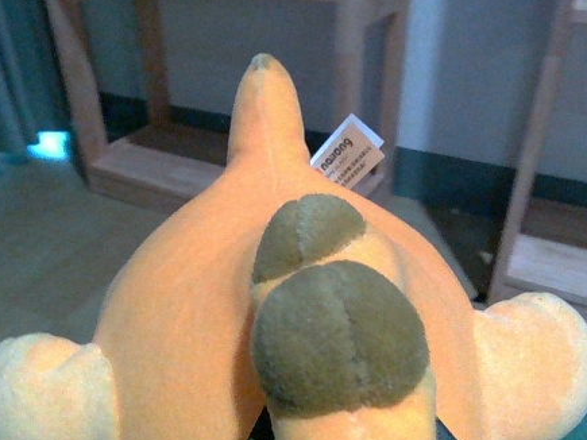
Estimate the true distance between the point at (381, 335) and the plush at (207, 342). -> 63 mm
